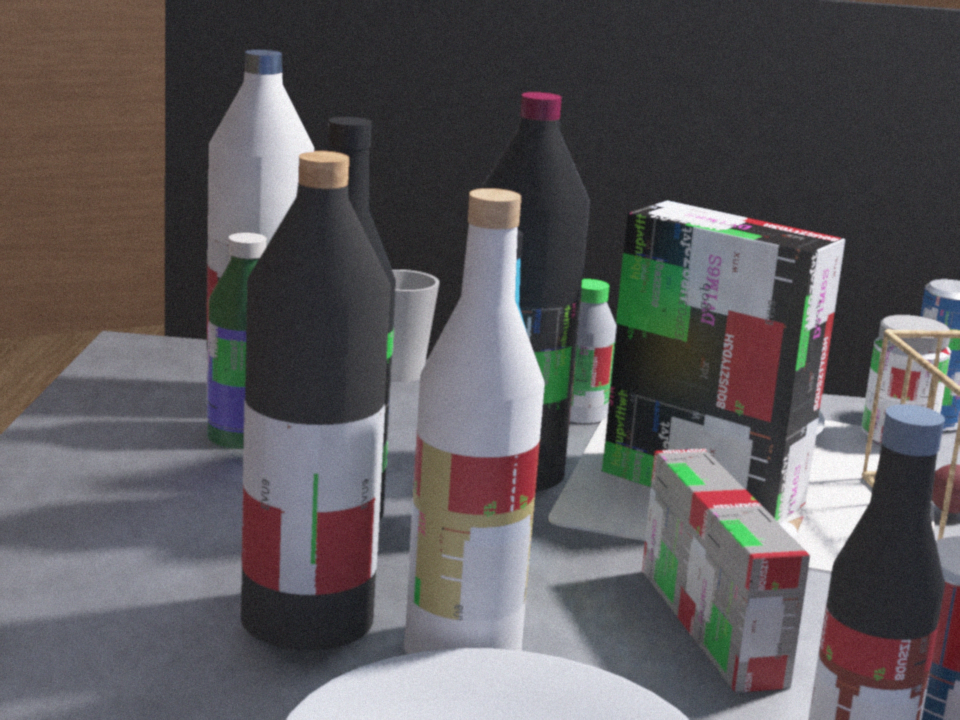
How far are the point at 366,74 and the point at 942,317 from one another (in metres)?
0.692

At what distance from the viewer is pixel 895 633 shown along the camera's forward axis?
2.738ft

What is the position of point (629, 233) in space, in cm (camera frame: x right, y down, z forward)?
(11.8, -10.0, 124.5)

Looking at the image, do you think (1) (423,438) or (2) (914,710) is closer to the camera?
(2) (914,710)

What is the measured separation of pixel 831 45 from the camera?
5.595ft

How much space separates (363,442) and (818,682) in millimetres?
307

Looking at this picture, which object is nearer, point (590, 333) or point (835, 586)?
point (835, 586)

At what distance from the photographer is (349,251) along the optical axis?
3.105 feet

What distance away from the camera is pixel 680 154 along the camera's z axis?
1.756 metres

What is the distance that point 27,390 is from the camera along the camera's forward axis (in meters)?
3.530

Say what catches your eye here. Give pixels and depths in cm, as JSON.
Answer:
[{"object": "box", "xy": [721, 348], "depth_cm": 122.1}]

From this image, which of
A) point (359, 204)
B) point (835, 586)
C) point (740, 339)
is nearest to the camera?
point (835, 586)

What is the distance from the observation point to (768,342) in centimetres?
119.7

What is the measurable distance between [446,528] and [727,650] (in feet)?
0.657

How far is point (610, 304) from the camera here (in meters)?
1.817

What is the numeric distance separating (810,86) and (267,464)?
96.2cm

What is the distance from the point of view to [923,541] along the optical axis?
0.831m

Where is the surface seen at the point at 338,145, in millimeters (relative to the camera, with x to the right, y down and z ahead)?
(-99, -150, 1107)
